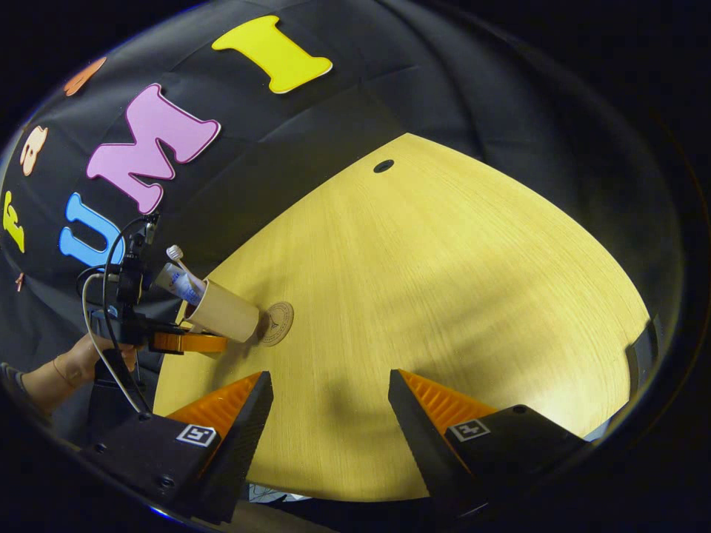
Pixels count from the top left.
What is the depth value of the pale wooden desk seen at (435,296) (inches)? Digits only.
9.4
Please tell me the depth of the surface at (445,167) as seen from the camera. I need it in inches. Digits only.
14.4
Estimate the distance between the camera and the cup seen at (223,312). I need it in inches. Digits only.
11.6
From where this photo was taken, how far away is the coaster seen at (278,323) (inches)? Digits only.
14.3
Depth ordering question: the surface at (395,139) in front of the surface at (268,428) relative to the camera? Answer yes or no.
no
